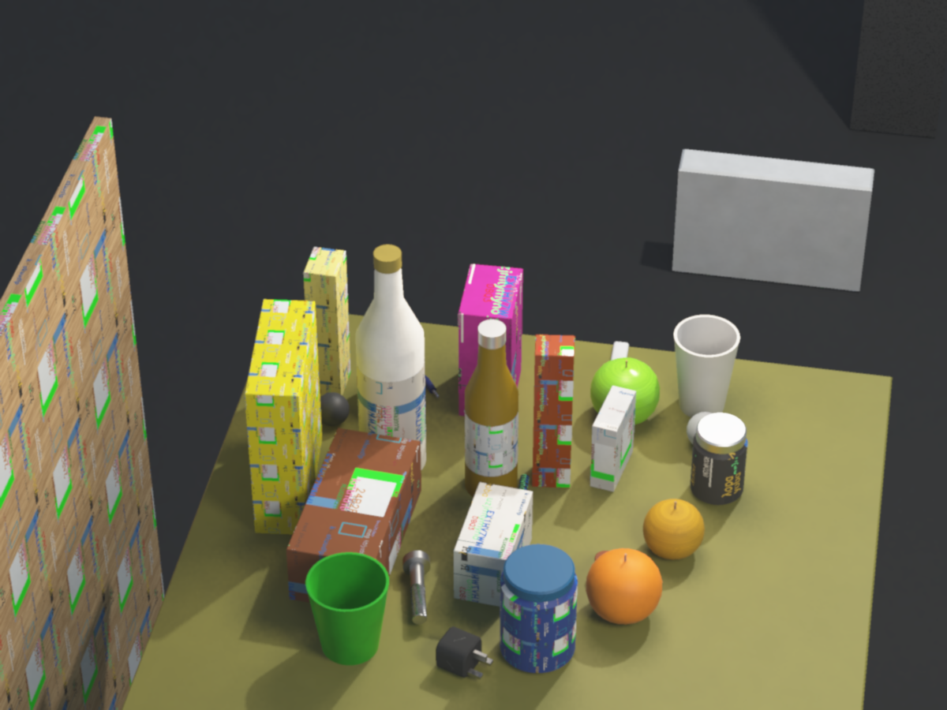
(1) depth of the cup located at x=348, y=605
In m, please.
Solution: 2.75
(2) Between the bolt located at x=417, y=573 and the cup located at x=348, y=605, how far is it, in m?
Solution: 0.09
(3) Tell me by how much the spot at x=245, y=347 is farther from the camera than the spot at x=666, y=398. In m, please.
Solution: 1.24
(4) Measure how much further back the spot at x=846, y=201 is relative to the box located at x=552, y=410. In m, please.
Solution: 1.42
(5) Guess how far the bolt located at x=417, y=573 is from the lens. In m, please.
Solution: 2.79
(6) How far does the charger located at x=461, y=653 lie from the point of view of this shot, in m?
Solution: 2.69
(7) Tell me how far into the scene the spot at x=538, y=608 sits, measured from the camera. In m, please.
Solution: 2.64
